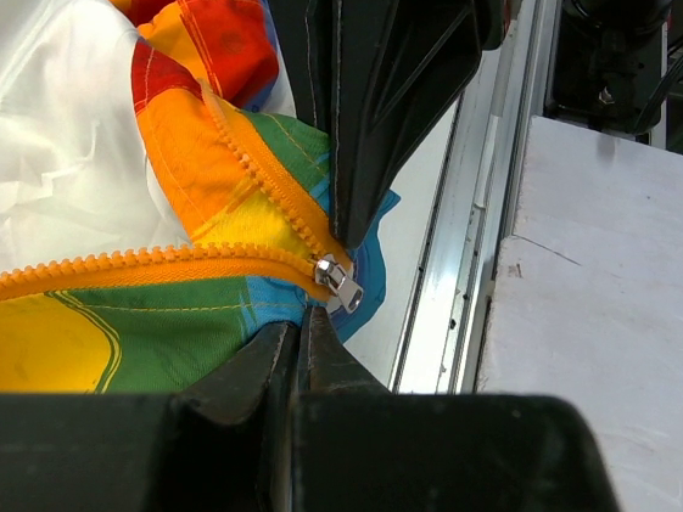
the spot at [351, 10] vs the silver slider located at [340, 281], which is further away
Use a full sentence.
Between the spot at [351, 10] and the silver slider located at [340, 281], the object deeper in the scene is the silver slider located at [340, 281].

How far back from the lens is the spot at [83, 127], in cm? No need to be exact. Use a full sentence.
The camera sees the spot at [83, 127] at a depth of 24 cm.

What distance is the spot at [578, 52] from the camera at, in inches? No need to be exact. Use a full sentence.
Looking through the camera, the spot at [578, 52] is about 13 in away.

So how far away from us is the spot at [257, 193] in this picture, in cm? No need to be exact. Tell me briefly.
The spot at [257, 193] sits 14 cm from the camera.

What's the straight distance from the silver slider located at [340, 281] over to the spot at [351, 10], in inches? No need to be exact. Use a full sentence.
distance from the silver slider located at [340, 281] to the spot at [351, 10] is roughly 3 in

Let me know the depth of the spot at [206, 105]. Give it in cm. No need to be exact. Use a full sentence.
In camera coordinates, the spot at [206, 105] has a depth of 16 cm.

